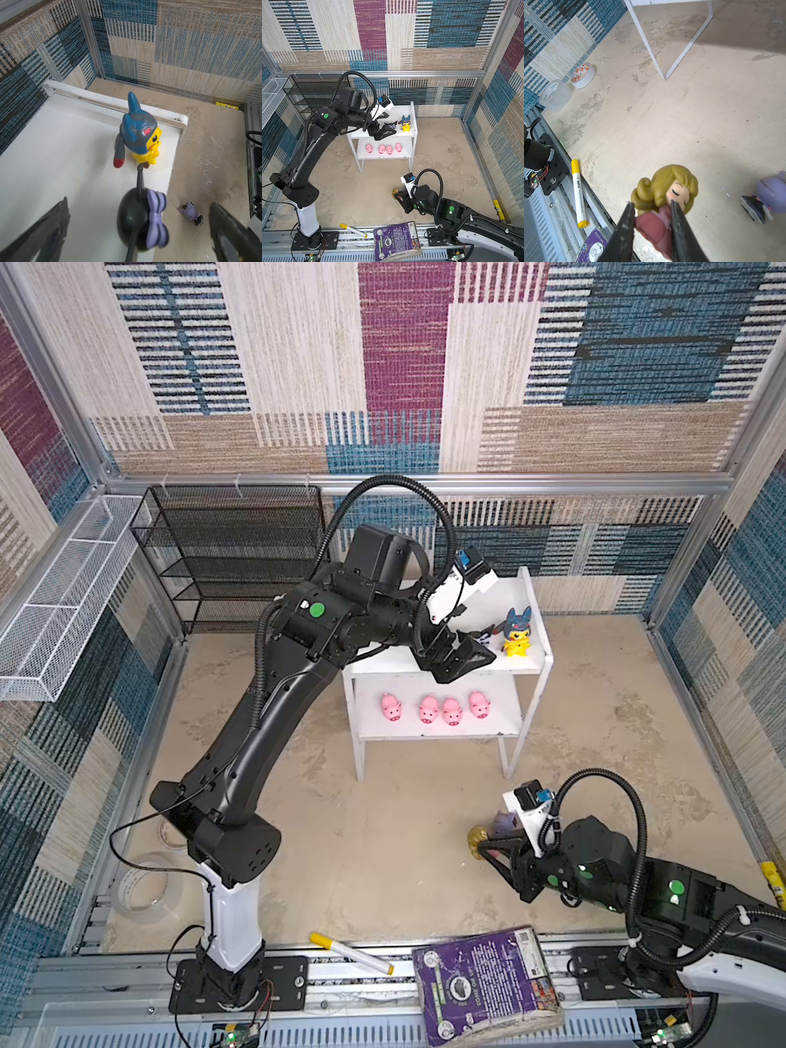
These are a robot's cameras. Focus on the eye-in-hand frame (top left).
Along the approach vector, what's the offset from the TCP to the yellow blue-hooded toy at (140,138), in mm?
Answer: 44 mm.
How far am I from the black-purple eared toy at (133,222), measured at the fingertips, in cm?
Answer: 0.6 cm.
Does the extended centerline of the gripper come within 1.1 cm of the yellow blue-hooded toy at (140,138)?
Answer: Nope.
